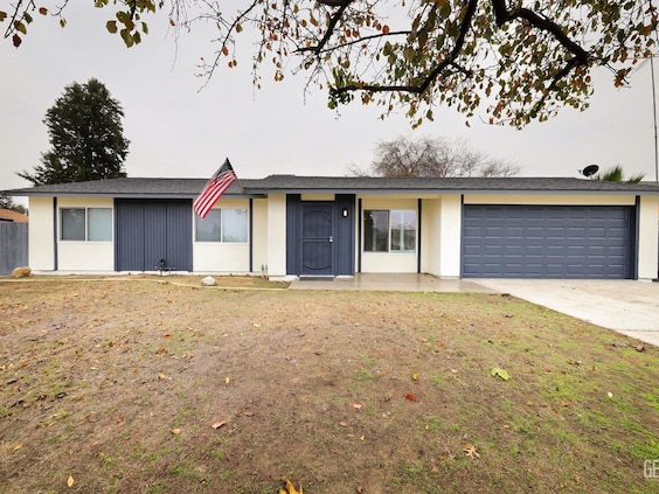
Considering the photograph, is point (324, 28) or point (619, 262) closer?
point (324, 28)

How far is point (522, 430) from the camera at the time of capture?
7.23ft

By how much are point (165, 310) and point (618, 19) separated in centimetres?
718

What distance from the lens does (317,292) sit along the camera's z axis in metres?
7.20

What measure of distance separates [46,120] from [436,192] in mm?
32910

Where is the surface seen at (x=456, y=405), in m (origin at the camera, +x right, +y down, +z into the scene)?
(1.00, 1.26, 2.47)

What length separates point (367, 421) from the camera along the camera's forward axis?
7.33ft

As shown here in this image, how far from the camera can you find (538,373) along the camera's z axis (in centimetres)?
307

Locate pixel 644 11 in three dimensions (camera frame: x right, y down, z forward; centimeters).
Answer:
(334, -251, 341)

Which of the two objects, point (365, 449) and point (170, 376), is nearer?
point (365, 449)

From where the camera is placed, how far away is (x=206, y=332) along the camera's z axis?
13.2 feet

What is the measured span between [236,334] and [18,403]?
2.08 metres

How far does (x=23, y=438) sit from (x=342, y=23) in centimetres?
509

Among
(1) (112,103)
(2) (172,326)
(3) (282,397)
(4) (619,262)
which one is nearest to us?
(3) (282,397)

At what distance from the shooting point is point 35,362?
2967mm

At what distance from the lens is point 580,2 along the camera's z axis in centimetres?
358

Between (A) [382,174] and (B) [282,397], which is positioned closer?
(B) [282,397]

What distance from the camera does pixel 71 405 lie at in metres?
2.29

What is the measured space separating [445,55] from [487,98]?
1.11 metres

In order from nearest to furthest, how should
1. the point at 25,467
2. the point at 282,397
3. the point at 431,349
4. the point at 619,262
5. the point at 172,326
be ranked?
the point at 25,467
the point at 282,397
the point at 431,349
the point at 172,326
the point at 619,262

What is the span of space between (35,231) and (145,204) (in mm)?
3631

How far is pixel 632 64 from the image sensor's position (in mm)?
3598

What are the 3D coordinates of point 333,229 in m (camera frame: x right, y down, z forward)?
(0.10, -0.52, 9.17)
